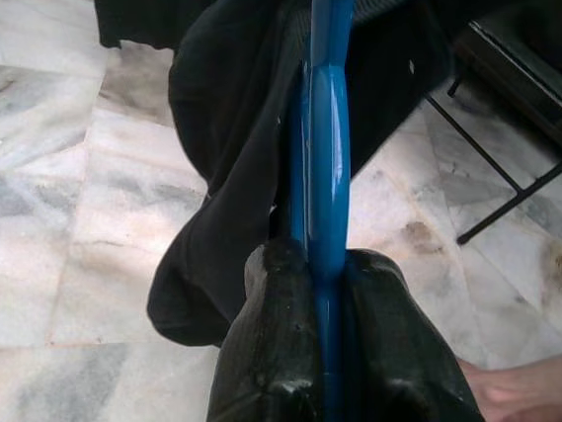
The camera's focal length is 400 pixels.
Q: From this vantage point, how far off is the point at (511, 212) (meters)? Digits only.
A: 1.127
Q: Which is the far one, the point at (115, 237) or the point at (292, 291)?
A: point at (115, 237)
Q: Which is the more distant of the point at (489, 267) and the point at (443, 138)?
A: point at (443, 138)
